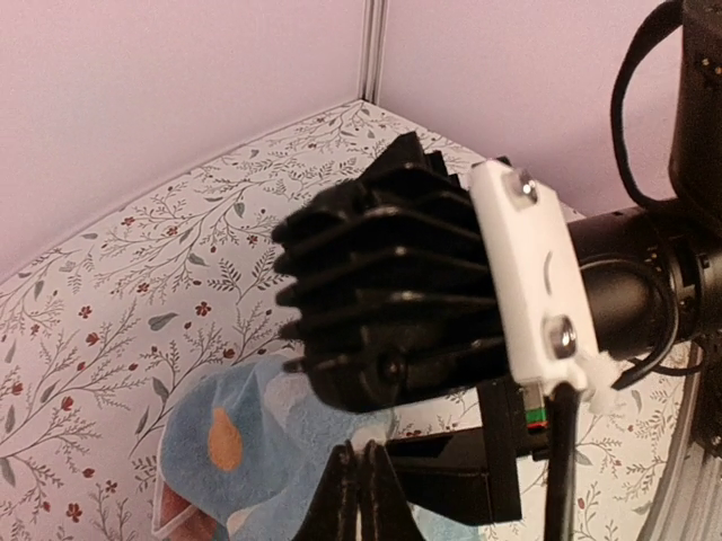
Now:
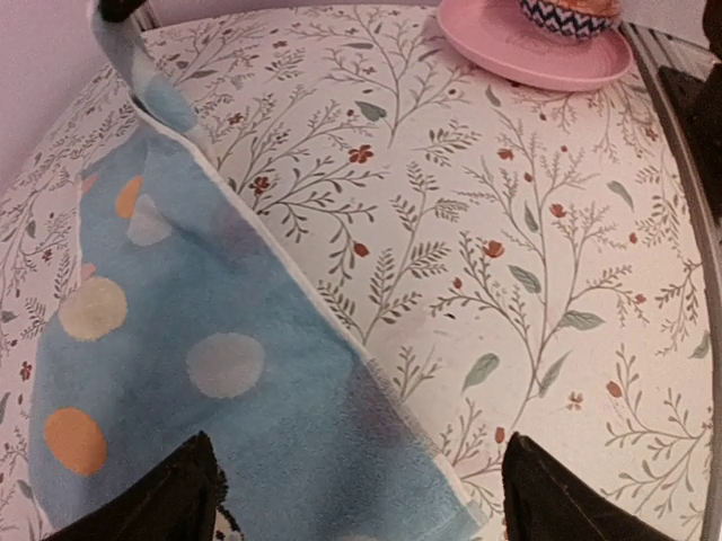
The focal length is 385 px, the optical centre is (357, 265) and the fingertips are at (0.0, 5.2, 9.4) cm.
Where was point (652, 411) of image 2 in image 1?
[597, 527]
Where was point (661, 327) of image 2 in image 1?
[623, 484]
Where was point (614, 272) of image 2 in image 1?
[610, 441]
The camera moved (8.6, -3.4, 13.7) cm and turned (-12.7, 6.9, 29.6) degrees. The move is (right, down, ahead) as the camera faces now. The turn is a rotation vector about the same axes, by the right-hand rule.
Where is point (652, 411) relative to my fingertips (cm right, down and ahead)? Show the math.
In image 1: (597, 527)
Lens distortion: too large to triangulate
Depth ~ 15.9 cm
Right of the camera ~ 16.3 cm
Down from the camera ~ 8.1 cm
From the fingertips = (right, down, depth) - fingertips = (16.3, 8.1, 15.9) - (0.0, 5.2, 9.4) = (16.3, 2.9, 6.5) cm
If I closed now, would that point be between the fingertips? no
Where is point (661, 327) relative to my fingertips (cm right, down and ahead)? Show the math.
In image 1: (623, 484)
Lens distortion: too large to triangulate
Depth ~ 17.9 cm
Right of the camera ~ 18.2 cm
Down from the camera ~ 3.7 cm
From the fingertips = (right, down, depth) - fingertips = (18.2, 3.7, 17.9) - (0.0, 5.2, 9.4) = (18.2, -1.5, 8.5) cm
If I closed now, would that point be between the fingertips? no
